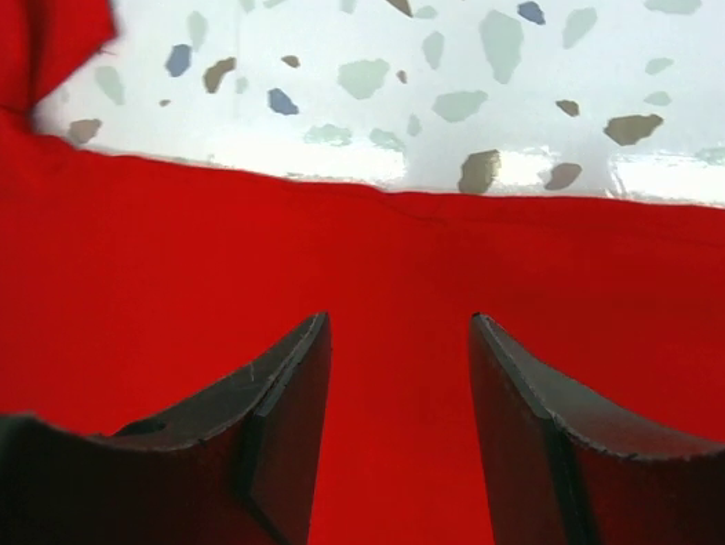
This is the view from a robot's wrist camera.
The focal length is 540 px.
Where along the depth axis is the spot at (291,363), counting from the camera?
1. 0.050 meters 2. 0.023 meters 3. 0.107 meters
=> 3. 0.107 meters
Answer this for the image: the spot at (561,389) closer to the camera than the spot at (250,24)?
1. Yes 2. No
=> 1. Yes
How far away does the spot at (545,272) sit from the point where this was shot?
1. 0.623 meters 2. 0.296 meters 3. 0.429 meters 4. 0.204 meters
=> 4. 0.204 meters
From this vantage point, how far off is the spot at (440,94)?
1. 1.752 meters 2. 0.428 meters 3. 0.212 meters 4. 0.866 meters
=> 3. 0.212 meters
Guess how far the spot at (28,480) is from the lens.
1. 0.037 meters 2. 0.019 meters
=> 1. 0.037 meters
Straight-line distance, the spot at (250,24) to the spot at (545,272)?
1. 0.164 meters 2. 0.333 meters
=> 1. 0.164 meters
